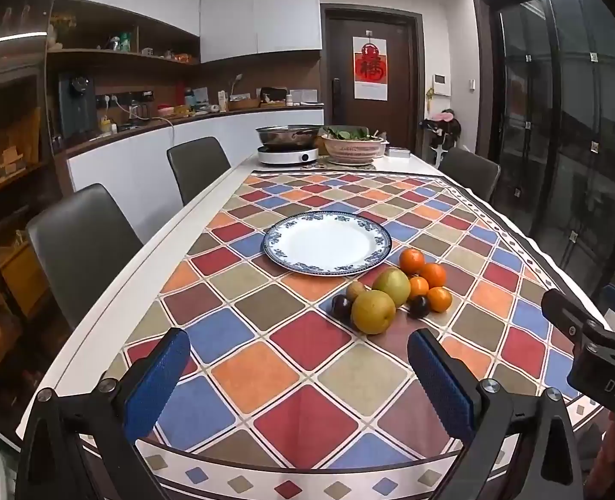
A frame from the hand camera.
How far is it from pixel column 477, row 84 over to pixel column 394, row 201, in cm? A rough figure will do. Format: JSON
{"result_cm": 187}

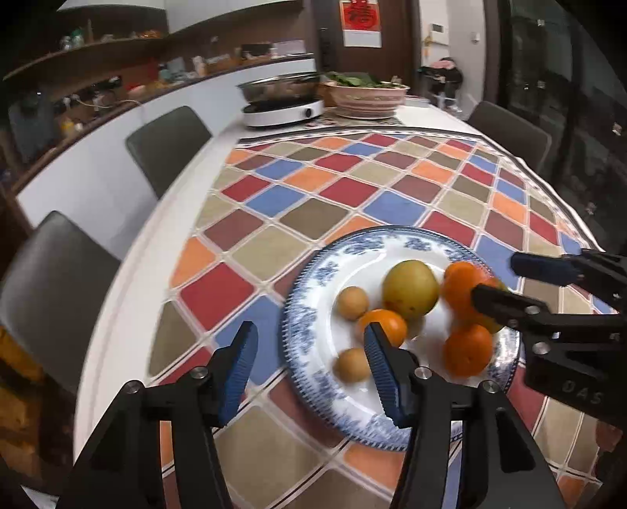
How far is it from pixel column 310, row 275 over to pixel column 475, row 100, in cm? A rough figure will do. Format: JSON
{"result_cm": 210}

